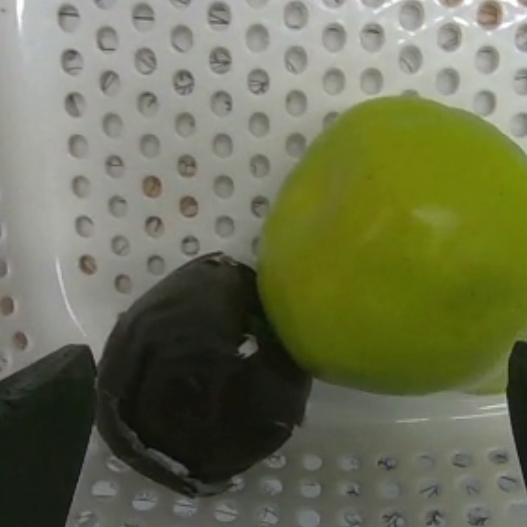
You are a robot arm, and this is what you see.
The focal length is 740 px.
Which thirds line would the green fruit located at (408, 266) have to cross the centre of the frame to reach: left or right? left
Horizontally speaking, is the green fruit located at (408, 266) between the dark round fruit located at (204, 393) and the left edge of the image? no
